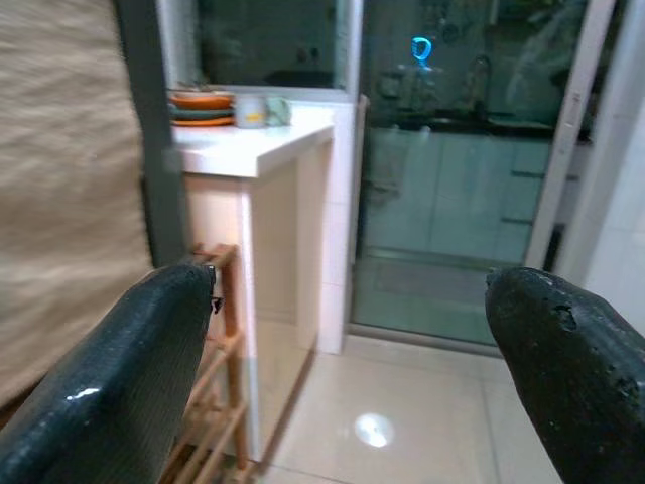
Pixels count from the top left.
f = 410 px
the point at (x=56, y=188) z distance from camera - 371 millimetres
the point at (x=209, y=127) depth - 973 millimetres
depth to the point at (x=43, y=221) - 363 millimetres
depth to the point at (x=253, y=276) - 755 millimetres
range to the point at (x=603, y=431) - 62 millimetres
the point at (x=135, y=370) z-depth - 60 millimetres
depth to the point at (x=202, y=199) - 708 millimetres
